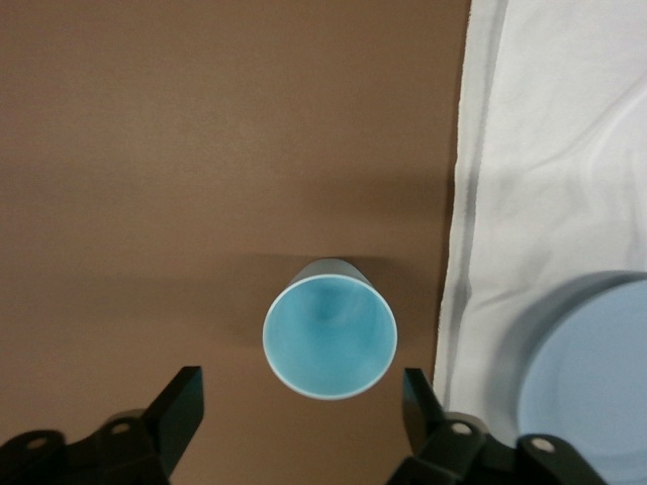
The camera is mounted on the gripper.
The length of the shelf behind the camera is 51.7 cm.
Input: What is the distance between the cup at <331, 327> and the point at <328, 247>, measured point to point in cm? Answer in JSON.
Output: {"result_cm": 6.3}
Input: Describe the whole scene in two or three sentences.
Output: A cup with a light blue interior stands on a plain brown surface, between the two dark fingers of a gripper. To the right, a white cloth lies with a round, pale blue plate-like object on it, partly cut off by the edge of the photo.
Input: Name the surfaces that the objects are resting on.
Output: A brown surface and a white cloth
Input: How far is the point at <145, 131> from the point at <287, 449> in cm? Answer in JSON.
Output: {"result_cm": 27.5}
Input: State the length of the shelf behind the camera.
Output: 51.7 cm
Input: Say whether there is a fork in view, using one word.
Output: No
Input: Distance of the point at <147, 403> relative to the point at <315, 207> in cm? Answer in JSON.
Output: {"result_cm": 21.2}
